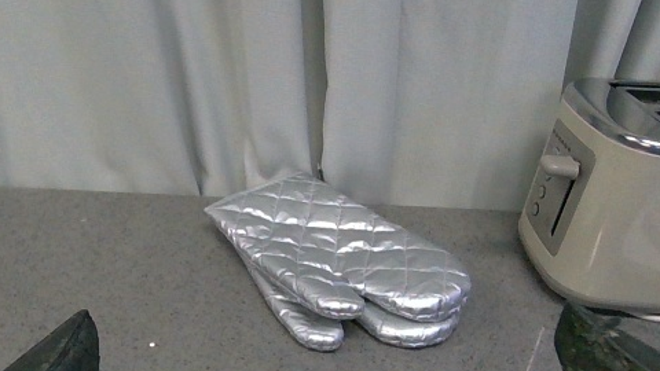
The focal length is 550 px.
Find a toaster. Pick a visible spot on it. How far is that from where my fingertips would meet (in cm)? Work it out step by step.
Where the fingertips would meet: pixel (324, 322), depth ≈ 10.2 cm
Toaster: pixel (613, 227), depth ≈ 47.9 cm
Ahead = object depth − fingertip depth = 47.9 − 10.2 = 37.7 cm
Right of the fingertips ≈ 29.3 cm
Down from the fingertips ≈ -1.4 cm
Distance = √(ahead² + right² + down²) = √(37.7² + 29.3² + (-1.4)²) = 47.8 cm
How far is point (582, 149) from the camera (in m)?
0.487
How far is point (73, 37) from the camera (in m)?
0.605
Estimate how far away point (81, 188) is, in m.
0.710
